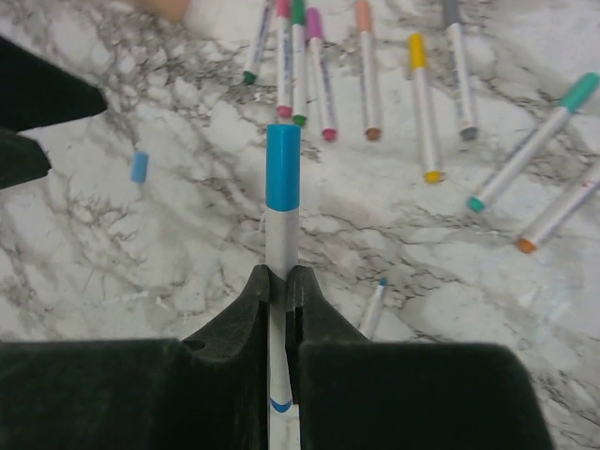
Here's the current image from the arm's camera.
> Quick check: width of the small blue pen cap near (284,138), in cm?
1.2 centimeters
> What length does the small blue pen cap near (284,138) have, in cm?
3.0 centimeters
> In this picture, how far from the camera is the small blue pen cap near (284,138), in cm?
12.7 centimeters
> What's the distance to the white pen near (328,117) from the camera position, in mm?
316 millimeters
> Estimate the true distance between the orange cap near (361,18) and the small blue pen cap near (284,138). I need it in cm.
24.4 centimeters
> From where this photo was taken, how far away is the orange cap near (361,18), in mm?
313 millimeters
